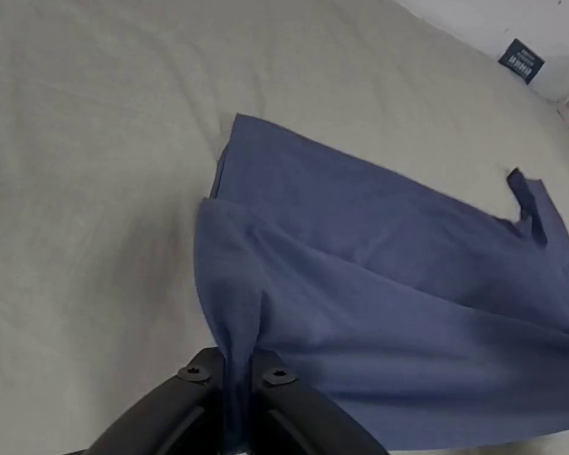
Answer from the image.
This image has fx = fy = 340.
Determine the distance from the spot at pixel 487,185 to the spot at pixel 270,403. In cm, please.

50.7 cm

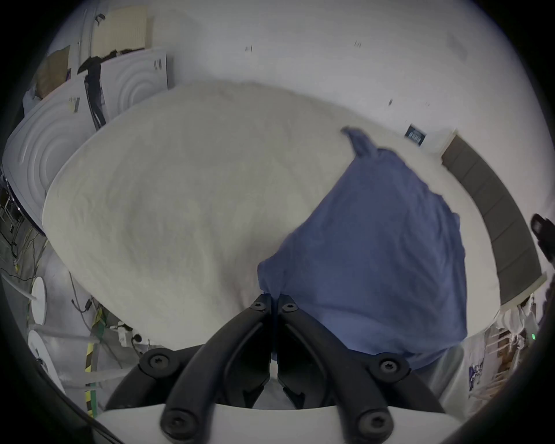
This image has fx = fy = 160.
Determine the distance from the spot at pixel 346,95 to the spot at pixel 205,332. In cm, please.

124.9 cm

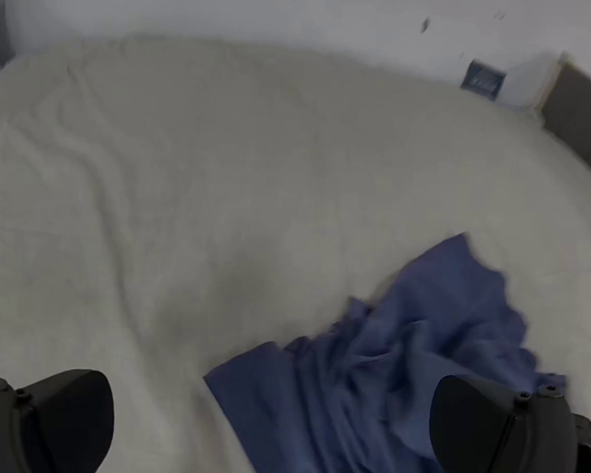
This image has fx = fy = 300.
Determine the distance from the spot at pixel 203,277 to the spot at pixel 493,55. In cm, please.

121.1 cm

